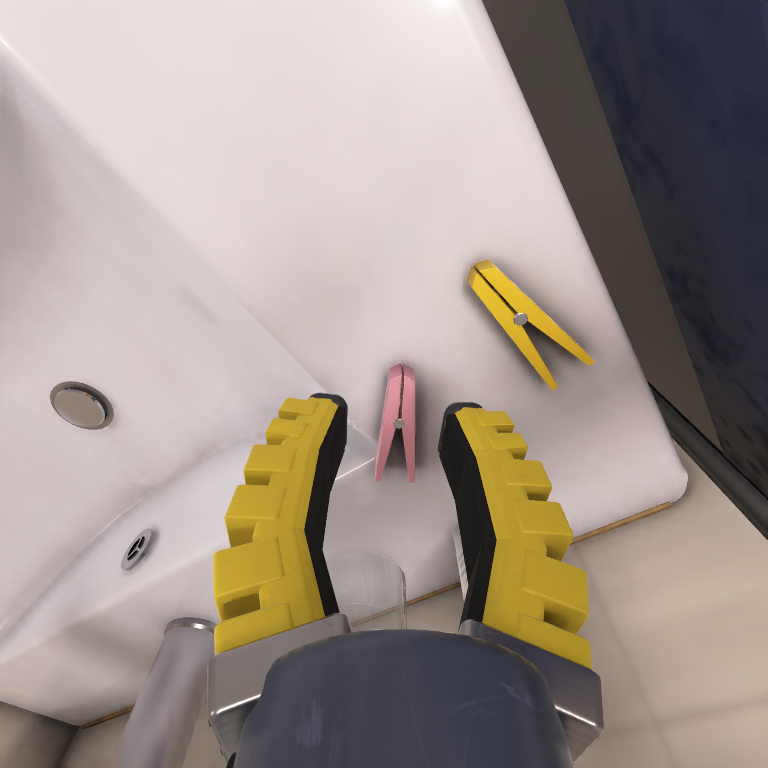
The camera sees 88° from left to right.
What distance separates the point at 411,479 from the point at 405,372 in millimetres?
63

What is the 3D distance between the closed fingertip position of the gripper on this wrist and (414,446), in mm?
74

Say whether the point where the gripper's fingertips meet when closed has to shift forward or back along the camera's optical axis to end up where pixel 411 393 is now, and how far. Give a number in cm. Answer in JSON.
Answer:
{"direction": "forward", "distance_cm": 5.6}

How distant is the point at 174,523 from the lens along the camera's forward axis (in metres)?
0.31

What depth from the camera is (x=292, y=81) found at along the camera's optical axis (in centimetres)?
12.6

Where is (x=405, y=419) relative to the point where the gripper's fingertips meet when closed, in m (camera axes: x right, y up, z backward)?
(0.007, 0.005, -0.064)

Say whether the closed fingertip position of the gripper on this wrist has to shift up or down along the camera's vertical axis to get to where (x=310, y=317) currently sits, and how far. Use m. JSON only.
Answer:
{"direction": "up", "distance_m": 0.050}

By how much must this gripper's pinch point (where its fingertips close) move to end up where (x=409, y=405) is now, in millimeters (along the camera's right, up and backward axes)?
(8, 12, -59)

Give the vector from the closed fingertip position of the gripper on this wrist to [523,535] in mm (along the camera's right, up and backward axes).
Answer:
(27, -11, 35)

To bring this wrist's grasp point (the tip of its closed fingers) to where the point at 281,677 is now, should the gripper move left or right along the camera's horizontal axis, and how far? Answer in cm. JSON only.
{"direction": "left", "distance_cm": 1.8}

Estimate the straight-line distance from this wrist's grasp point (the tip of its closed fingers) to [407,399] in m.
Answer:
0.06

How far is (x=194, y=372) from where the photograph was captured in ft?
0.95

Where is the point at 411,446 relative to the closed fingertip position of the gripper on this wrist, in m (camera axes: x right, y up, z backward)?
(0.010, -0.009, -0.073)

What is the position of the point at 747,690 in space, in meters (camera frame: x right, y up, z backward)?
(0.151, -0.127, -0.164)

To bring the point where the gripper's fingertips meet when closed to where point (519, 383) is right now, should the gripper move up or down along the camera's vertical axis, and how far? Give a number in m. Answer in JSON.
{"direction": "up", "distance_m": 0.022}

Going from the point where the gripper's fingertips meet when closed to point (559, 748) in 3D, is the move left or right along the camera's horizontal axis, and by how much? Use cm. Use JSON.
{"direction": "right", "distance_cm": 1.9}

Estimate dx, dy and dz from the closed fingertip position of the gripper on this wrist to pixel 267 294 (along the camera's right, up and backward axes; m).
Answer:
(-0.051, 0.058, -0.043)

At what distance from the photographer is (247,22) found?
118mm
